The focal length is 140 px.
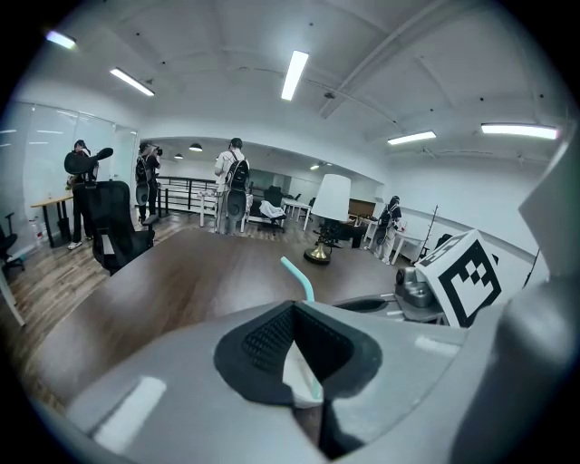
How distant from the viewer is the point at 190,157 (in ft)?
12.497

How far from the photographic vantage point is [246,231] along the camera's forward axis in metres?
2.845

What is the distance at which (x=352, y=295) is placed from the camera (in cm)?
40.7

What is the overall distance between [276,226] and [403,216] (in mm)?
3721

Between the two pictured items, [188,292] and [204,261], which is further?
[204,261]

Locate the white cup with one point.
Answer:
[298,375]

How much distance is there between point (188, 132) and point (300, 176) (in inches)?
146.35

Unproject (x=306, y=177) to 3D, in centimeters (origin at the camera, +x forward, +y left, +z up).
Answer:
(475.6, -53.6, 208.0)

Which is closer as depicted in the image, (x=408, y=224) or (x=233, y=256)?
(x=233, y=256)

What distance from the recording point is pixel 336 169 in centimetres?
468.4

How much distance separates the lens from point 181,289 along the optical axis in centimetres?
27.8

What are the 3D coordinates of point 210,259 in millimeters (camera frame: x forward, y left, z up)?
(441, 289, -91)

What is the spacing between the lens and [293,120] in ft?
9.584

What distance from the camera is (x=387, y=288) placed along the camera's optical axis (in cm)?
47.3

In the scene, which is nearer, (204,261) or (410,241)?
(204,261)

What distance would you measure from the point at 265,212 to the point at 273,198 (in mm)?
598

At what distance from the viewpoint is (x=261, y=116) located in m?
2.766

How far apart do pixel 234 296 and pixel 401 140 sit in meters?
3.775
